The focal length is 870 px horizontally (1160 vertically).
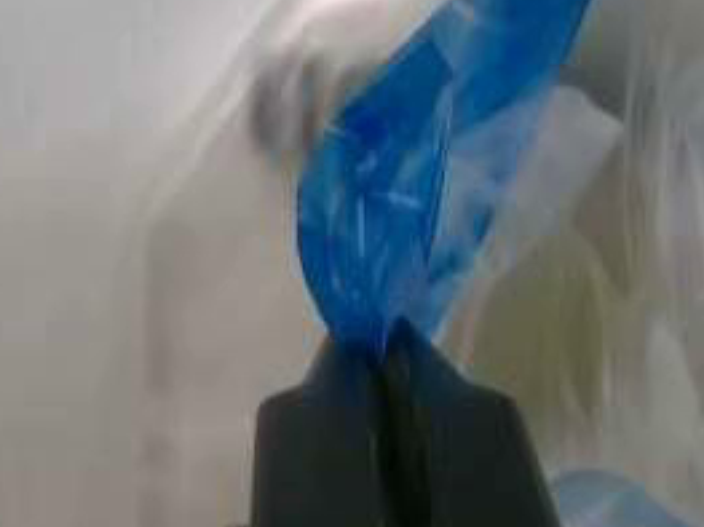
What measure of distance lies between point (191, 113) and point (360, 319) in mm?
212

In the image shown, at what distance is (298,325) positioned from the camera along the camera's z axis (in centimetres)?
32.7

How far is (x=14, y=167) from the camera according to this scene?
0.32m

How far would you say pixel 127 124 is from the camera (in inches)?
12.80

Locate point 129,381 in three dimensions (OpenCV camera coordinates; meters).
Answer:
(-0.095, 0.038, 0.362)

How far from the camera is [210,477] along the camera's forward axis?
1.112ft

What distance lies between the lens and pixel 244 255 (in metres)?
0.32

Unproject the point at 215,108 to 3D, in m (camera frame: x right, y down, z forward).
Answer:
(-0.051, -0.043, 0.324)

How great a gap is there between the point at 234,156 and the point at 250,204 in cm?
1.4

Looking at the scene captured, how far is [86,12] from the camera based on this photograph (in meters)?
0.31

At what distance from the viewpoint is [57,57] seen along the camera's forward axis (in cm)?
30.9

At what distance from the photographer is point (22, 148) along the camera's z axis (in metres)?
0.32

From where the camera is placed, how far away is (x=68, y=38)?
30.8cm

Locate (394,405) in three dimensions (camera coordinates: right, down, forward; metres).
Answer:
(0.006, 0.015, 0.121)
